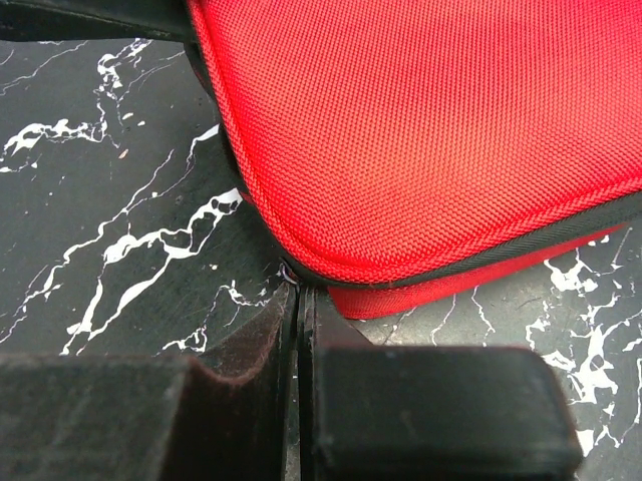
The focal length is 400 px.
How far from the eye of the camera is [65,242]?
23.0 centimetres

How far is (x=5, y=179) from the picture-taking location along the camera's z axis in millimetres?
244

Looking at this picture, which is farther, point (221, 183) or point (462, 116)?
point (221, 183)

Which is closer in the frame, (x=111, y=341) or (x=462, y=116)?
(x=462, y=116)

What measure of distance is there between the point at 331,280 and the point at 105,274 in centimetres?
16.0

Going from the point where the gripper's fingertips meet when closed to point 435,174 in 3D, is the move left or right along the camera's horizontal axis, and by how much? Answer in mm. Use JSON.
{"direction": "right", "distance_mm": 46}

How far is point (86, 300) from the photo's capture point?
0.720 feet

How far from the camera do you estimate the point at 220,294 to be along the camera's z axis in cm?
21.9

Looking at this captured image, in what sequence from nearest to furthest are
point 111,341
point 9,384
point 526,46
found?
point 9,384 < point 526,46 < point 111,341

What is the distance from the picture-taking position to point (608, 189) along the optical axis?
0.414 ft

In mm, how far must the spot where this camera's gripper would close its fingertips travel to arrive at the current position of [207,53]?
100

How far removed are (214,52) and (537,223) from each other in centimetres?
13.7

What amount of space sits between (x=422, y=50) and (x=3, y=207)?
25.4cm

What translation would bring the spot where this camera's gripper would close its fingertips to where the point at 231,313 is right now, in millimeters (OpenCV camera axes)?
(-41, 21, 66)

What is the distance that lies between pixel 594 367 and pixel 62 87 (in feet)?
1.199

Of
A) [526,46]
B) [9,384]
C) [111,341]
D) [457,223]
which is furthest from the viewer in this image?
[111,341]

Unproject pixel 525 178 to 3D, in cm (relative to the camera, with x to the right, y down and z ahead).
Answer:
(6.5, -2.1, 12.6)

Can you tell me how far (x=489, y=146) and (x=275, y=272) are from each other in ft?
0.432

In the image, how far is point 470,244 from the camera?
0.124 m

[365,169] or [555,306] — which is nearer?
[365,169]

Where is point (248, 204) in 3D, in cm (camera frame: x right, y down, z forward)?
(-4.4, -2.3, 23.5)

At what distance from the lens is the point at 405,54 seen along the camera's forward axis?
156 mm

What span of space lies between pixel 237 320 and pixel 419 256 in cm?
12.5

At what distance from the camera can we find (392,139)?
14.1 cm

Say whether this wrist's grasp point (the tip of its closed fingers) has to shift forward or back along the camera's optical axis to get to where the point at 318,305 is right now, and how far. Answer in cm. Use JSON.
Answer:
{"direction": "back", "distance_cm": 3.7}

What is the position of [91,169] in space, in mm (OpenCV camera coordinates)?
(-144, -47, 244)

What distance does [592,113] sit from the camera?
0.433 ft
